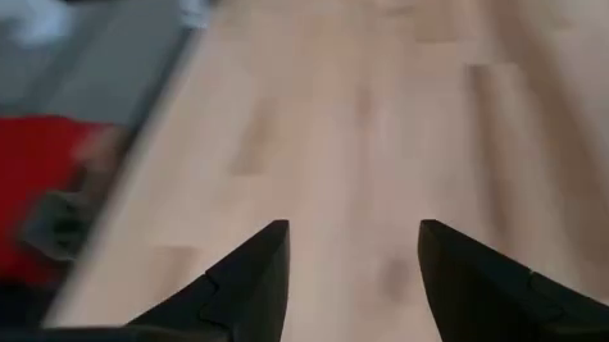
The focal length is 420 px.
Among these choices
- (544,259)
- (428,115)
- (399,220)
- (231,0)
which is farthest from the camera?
(231,0)

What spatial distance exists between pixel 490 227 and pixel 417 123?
0.377 feet

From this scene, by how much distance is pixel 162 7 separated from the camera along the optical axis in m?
0.608

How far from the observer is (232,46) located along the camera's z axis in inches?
19.56

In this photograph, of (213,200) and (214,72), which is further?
(214,72)

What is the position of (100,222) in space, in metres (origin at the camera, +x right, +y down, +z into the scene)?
(-0.175, 0.044, 0.365)

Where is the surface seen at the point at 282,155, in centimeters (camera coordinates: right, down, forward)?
(-1.9, -1.4, 37.2)

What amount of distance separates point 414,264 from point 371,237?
0.121 feet

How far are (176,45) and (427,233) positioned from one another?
0.495 m

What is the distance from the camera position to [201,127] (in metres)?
0.416

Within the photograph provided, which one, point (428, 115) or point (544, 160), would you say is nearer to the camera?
point (544, 160)

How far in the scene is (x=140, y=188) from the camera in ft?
1.249

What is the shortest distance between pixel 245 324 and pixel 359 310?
0.223 m

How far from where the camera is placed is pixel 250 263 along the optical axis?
0.079 meters

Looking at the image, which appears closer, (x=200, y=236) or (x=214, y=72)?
(x=200, y=236)

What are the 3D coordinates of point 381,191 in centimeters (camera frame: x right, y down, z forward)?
(6.1, 1.6, 32.8)

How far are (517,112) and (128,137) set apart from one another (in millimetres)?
370

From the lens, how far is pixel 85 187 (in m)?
0.374

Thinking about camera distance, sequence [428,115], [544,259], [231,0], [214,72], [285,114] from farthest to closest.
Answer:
[231,0], [214,72], [285,114], [428,115], [544,259]

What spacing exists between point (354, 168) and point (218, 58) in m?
0.237

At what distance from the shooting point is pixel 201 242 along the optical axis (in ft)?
1.086

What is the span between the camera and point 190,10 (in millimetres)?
543

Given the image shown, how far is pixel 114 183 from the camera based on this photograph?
0.390 meters
